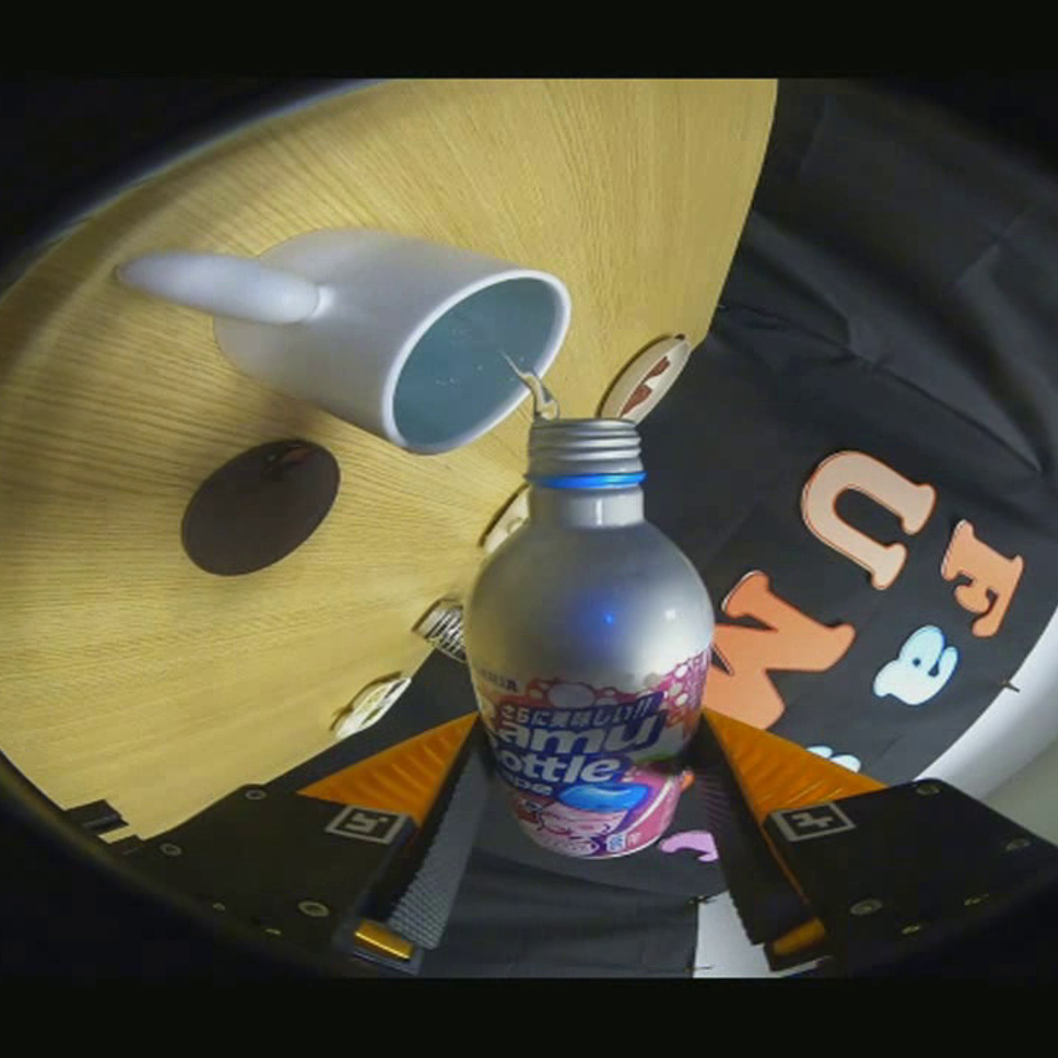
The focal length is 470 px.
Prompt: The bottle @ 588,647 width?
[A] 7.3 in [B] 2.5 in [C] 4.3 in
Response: B

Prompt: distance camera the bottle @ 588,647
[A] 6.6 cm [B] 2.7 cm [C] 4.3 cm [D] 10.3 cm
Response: D

